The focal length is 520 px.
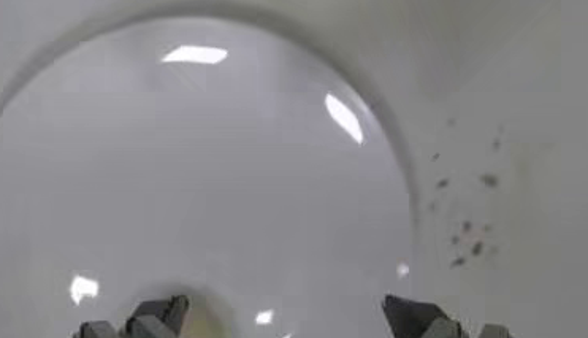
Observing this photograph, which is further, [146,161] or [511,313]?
[511,313]

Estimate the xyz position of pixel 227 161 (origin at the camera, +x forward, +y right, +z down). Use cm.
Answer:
(38.6, -5.0, -0.6)

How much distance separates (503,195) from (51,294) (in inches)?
14.21

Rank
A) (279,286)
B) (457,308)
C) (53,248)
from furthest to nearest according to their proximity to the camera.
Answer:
(457,308) → (279,286) → (53,248)

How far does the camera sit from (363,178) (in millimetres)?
400

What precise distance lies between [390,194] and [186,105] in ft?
0.550

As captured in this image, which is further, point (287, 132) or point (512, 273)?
point (512, 273)

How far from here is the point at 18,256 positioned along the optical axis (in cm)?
35.0

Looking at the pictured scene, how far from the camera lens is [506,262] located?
0.438 m

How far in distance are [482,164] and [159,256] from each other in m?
0.269

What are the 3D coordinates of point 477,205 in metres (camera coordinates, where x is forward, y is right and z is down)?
(0.433, 0.150, 0.030)

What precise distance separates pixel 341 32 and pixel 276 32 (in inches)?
2.03

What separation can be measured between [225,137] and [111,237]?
111 millimetres

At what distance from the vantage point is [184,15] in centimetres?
38.4

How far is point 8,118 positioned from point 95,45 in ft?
0.248

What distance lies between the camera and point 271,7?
399 mm

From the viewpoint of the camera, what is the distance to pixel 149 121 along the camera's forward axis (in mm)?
372

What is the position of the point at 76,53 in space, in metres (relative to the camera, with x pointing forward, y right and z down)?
(0.342, -0.146, -0.078)

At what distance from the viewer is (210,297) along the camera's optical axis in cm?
38.4

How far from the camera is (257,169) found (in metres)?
0.391

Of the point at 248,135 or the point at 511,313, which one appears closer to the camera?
the point at 248,135

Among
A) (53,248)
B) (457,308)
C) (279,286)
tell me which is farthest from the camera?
(457,308)

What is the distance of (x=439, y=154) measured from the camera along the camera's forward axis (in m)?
0.427
